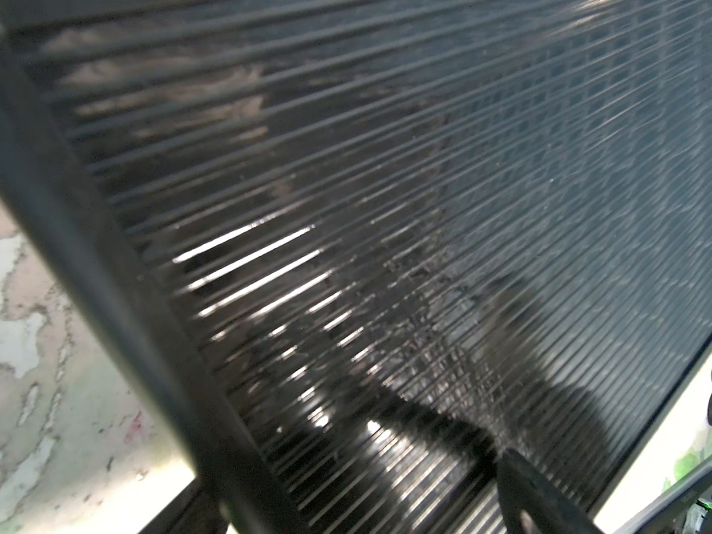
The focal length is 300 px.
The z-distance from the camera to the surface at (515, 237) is 113 mm.
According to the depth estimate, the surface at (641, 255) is 146 mm from the camera.
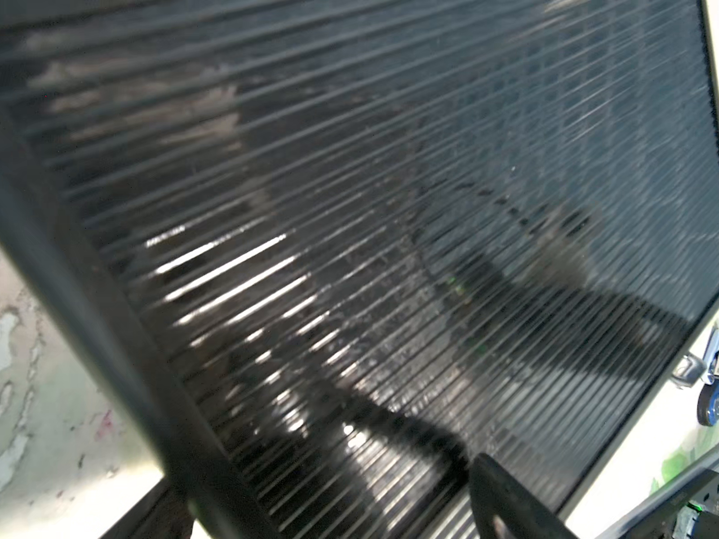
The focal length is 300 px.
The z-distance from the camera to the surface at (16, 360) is 86 mm.
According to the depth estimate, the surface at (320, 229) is 88 mm from the camera.
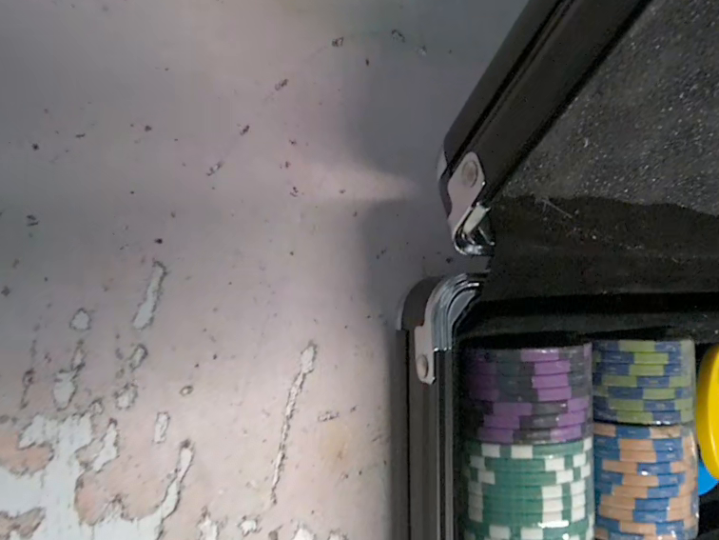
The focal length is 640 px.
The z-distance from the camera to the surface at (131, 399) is 175 mm.
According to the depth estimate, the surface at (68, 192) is 169 mm from the camera.
